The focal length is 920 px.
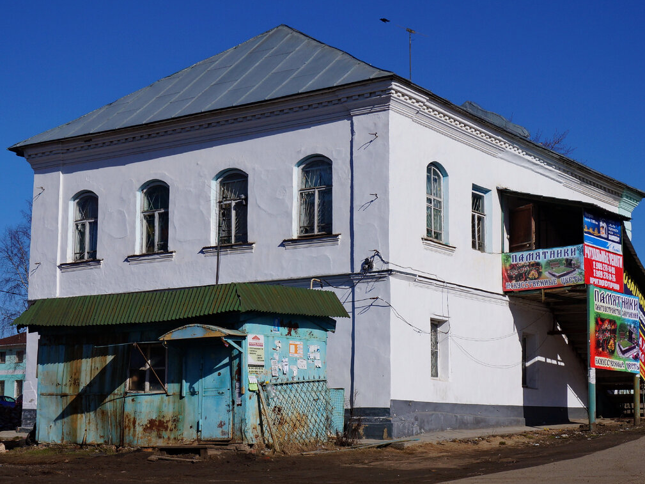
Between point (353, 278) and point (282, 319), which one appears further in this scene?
point (353, 278)

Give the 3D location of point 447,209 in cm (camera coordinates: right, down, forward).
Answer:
(296, -77, 2183)

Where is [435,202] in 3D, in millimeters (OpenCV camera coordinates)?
(2670, -936, 21685)

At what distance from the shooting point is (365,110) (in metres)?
20.5

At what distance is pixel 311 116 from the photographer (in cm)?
2135

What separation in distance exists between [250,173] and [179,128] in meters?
2.48

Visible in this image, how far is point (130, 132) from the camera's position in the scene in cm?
2397

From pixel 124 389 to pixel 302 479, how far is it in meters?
5.49

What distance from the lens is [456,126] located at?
22.2 meters

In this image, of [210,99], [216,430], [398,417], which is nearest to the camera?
[216,430]

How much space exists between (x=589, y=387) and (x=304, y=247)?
759cm

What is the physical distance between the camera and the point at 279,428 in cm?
1622

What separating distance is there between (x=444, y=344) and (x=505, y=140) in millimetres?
6025

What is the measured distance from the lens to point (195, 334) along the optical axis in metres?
16.1

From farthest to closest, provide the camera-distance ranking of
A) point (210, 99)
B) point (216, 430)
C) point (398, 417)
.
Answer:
point (210, 99), point (398, 417), point (216, 430)

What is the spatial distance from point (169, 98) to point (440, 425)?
11360 millimetres

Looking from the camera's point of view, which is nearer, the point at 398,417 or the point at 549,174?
the point at 398,417

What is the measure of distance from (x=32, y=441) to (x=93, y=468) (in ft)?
15.3

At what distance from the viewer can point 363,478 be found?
13335 millimetres

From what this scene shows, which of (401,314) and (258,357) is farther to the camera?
(401,314)

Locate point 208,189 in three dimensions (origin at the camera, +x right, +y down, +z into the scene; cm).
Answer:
(-282, -130, 2279)

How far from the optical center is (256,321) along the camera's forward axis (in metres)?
16.6

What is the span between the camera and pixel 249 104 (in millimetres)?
21955
